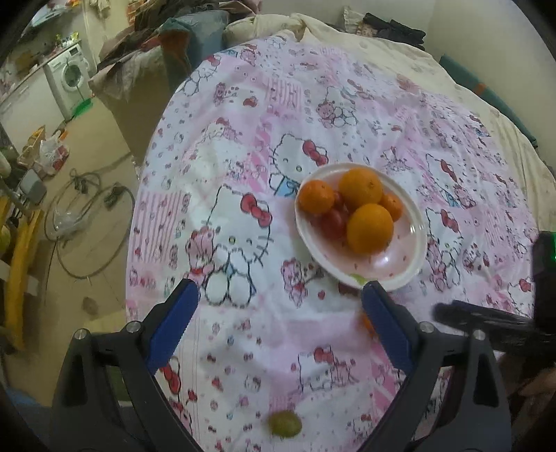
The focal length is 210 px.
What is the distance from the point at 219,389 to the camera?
153 mm

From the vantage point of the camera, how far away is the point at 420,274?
0.250 meters

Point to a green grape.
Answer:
(284,423)

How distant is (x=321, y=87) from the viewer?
0.417 metres

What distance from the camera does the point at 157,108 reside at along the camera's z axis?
53.4 centimetres

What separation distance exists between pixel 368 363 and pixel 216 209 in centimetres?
25.1

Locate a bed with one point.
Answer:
[469, 104]

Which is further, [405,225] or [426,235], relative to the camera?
[405,225]

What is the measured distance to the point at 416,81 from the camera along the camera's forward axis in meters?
0.656

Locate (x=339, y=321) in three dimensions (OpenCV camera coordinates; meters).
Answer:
(0.067, 0.109, 0.213)

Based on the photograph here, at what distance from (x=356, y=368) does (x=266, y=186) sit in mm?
250

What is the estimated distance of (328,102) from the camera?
39.9 cm

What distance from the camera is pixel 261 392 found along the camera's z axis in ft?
0.525

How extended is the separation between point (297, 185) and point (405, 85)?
25.33 inches

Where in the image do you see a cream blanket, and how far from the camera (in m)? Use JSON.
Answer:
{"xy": [382, 52], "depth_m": 0.794}

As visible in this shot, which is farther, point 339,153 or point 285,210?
point 339,153

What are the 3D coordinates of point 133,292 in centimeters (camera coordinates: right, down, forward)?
(-19.5, 9.3, 22.8)

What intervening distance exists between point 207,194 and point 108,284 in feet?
2.520

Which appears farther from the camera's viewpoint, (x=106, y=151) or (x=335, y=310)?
(x=106, y=151)

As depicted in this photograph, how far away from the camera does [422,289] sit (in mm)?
238
